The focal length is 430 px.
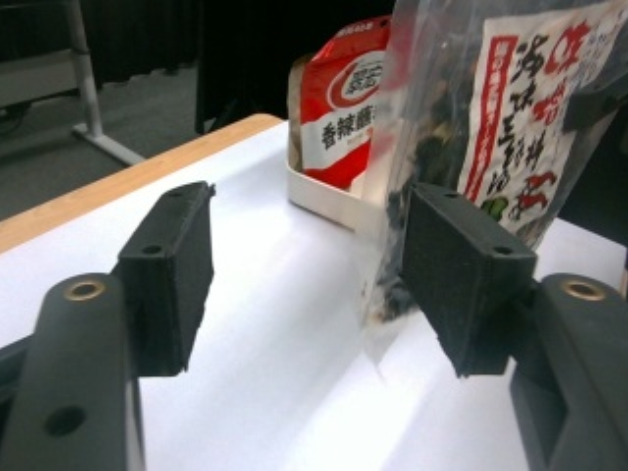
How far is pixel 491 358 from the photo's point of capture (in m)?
0.087

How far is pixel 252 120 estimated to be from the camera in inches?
29.47

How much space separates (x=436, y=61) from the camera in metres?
0.164

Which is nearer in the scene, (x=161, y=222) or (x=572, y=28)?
(x=161, y=222)

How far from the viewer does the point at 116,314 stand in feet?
0.216

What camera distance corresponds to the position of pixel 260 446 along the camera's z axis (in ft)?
0.953

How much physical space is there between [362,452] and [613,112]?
265 mm

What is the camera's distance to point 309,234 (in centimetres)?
48.3

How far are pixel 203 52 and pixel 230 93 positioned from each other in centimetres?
17.7

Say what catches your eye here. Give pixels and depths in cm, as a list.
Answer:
- white tray [328,197]: 48.3 cm

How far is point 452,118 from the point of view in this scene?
0.604 ft

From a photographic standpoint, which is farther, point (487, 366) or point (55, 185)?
point (55, 185)

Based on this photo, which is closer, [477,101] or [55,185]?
[477,101]

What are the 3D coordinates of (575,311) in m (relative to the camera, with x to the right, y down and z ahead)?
(0.042, 0.012, 0.071)

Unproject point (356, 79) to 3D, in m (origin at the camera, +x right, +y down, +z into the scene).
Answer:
(0.042, -0.159, 0.438)

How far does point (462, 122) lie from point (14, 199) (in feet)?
5.664

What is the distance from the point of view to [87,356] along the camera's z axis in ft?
0.187

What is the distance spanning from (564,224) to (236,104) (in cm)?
127.9
